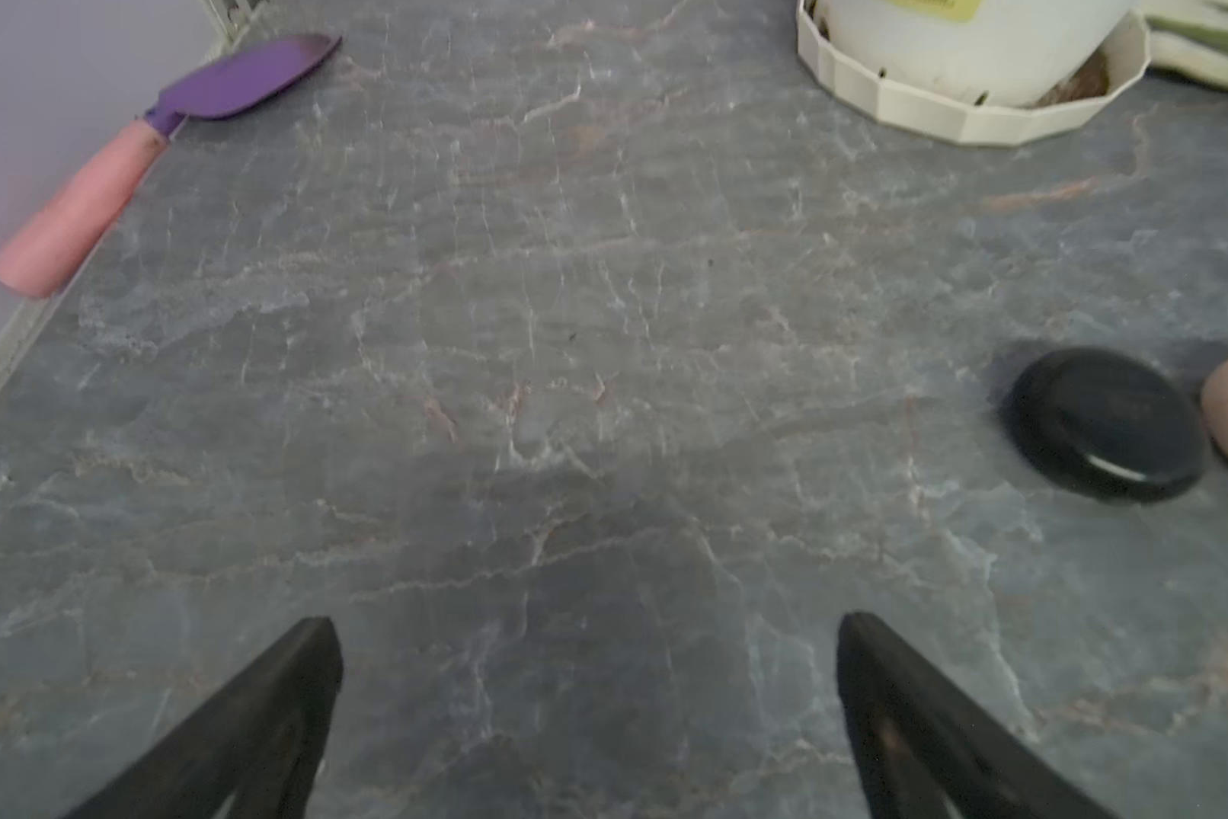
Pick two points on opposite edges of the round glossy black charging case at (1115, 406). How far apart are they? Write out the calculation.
Physical span ≈ 4.8 cm
Edge pixels: (1085, 493), (1133, 359)
Span in the image = √((1133 − 1085)² + (493 − 359)²) = 142 px
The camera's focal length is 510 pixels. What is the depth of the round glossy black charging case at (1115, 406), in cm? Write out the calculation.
Distance = focal length × physical span ÷ span in the image = 510 × 4.8 ÷ 142 = 17.2 cm
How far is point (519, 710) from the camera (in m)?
0.143
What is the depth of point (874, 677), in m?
0.086
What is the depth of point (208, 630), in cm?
15.6
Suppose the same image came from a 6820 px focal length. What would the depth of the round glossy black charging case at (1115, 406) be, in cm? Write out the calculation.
Distance = focal length × physical span ÷ span in the image = 6820 × 4.8 ÷ 142 = 230.5 cm
